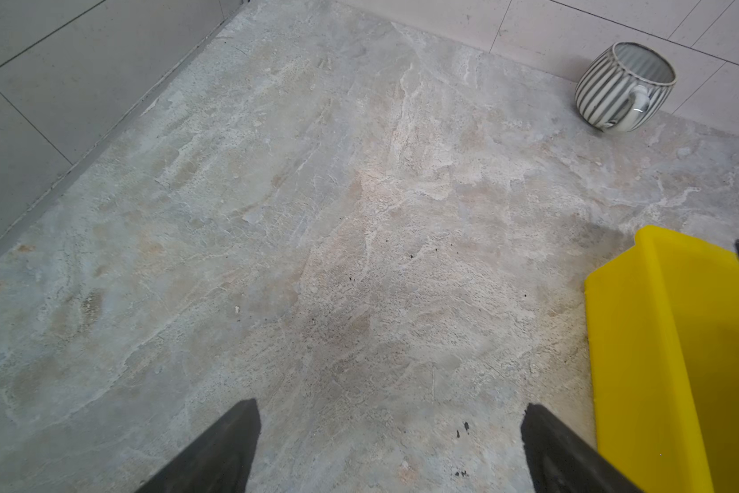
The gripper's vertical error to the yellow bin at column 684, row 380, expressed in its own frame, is 6.2 cm down.
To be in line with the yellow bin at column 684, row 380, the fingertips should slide 17.5 cm to the right.
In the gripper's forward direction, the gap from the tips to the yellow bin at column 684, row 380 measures 5.9 cm.
